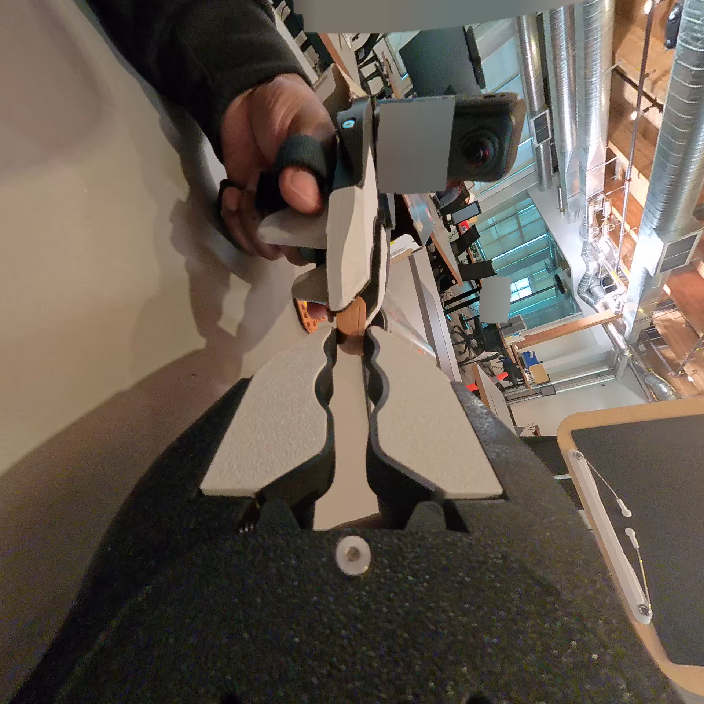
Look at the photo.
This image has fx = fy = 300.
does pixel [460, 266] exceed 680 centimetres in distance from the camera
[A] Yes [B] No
[B] No

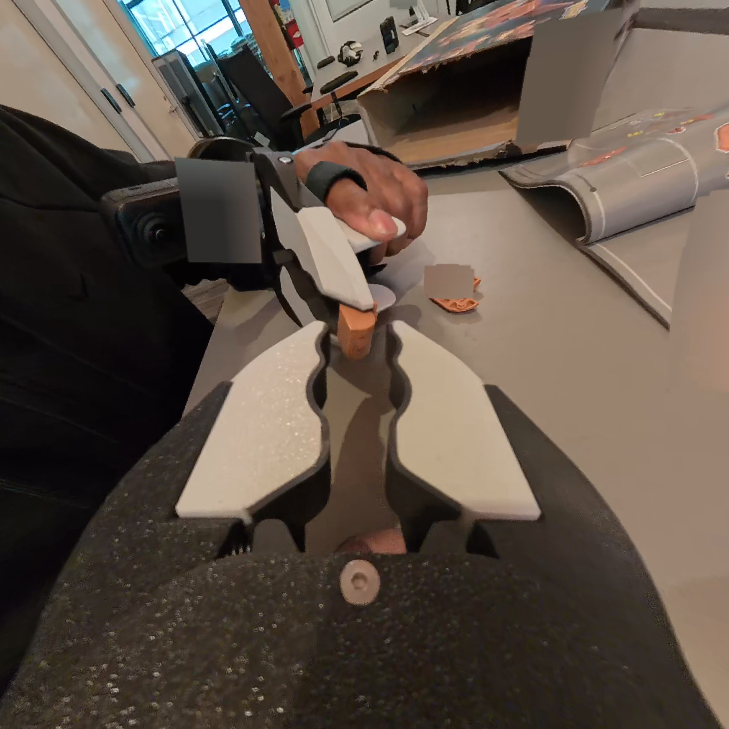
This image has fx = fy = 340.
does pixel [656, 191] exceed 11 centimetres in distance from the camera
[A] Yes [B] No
[A] Yes

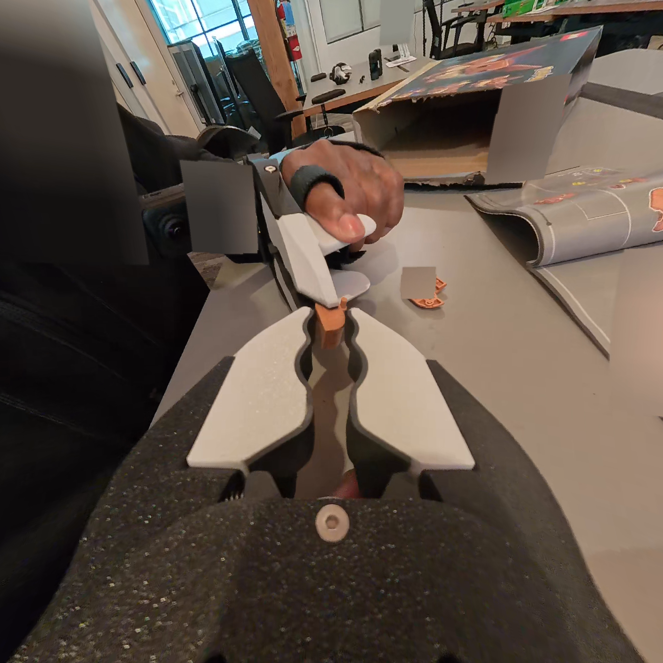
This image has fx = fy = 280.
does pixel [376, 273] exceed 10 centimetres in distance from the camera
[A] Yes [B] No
[A] Yes

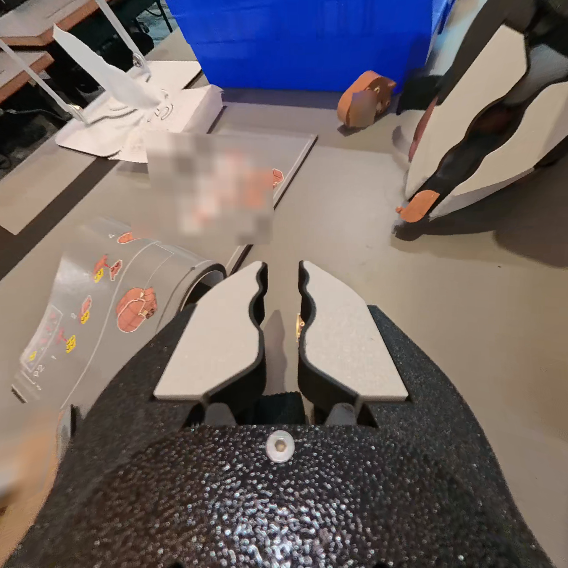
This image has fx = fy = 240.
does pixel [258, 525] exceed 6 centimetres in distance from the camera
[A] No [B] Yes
[A] No

